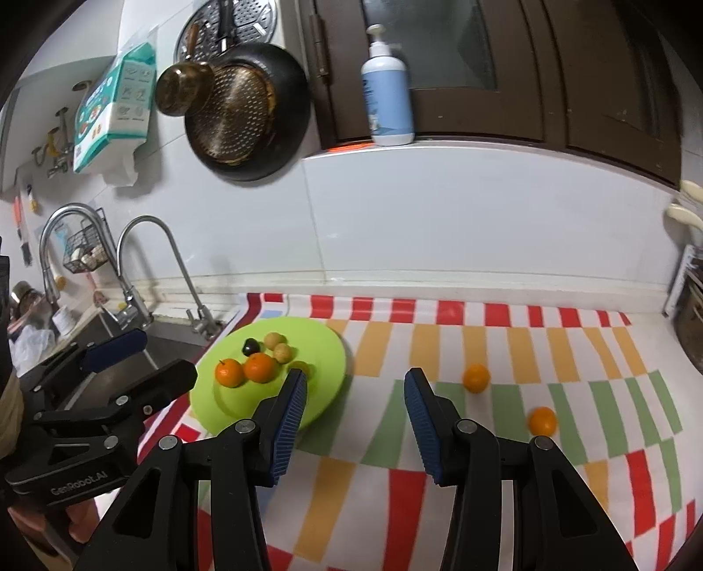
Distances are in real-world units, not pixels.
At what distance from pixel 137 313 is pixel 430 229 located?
66.6 cm

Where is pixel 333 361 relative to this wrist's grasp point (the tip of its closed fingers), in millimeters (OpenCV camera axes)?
(-29, 37, 201)

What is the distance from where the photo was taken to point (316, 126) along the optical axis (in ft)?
1.181

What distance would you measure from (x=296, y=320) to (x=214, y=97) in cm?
36.5

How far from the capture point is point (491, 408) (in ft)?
0.838

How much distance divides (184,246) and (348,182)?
381 millimetres

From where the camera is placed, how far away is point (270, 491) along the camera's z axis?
207mm

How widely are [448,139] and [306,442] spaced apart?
43.6 centimetres

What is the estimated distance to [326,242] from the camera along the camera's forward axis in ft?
1.347

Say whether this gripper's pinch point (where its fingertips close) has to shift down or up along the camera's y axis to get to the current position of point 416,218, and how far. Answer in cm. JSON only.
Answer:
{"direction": "up", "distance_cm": 15.3}

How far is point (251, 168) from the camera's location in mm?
335

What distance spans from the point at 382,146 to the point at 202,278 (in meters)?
0.446

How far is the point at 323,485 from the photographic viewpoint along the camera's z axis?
0.696 feet

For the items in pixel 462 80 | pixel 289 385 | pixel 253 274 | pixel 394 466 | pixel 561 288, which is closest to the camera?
pixel 289 385

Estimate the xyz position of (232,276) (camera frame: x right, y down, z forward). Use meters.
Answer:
(-0.246, -0.052, 0.497)

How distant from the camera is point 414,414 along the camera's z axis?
10.0 cm

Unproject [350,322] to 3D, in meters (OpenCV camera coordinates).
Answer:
(-0.009, 0.032, 0.419)

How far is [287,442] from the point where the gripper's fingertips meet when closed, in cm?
5.5

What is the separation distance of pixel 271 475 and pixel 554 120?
0.508 meters

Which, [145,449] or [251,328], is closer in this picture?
[145,449]

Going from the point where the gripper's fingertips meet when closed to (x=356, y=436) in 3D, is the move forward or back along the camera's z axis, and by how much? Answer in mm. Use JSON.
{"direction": "forward", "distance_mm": 127}

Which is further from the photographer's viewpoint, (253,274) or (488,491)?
(253,274)

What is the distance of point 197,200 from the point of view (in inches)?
16.20

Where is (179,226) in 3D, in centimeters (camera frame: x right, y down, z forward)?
(-36.4, -15.6, 45.5)

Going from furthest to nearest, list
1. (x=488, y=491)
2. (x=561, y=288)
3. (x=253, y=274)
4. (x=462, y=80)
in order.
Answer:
(x=253, y=274) > (x=561, y=288) > (x=462, y=80) > (x=488, y=491)

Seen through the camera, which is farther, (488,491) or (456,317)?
(456,317)

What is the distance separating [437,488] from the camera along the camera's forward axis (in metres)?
0.195
